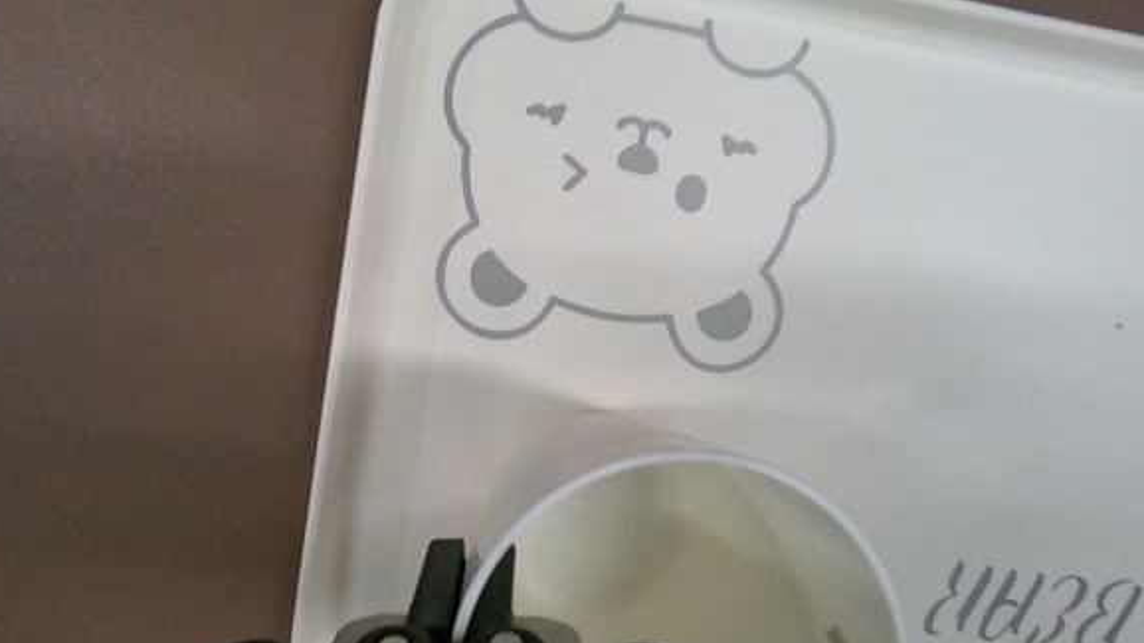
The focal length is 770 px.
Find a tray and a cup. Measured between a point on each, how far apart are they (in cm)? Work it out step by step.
Tray: at (808, 220), depth ≈ 20.7 cm
Cup: at (654, 537), depth ≈ 20.0 cm
Difference in the image plane ≈ 9.4 cm
Depth difference = 20.7 − 20.0 = 0.7 cm
Distance = √(difference in the image plane² + depth difference²) = √(9.4² + 0.7²) = 9.4 cm
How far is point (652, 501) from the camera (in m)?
0.20
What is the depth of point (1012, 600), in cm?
22.6
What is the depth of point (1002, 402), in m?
0.22
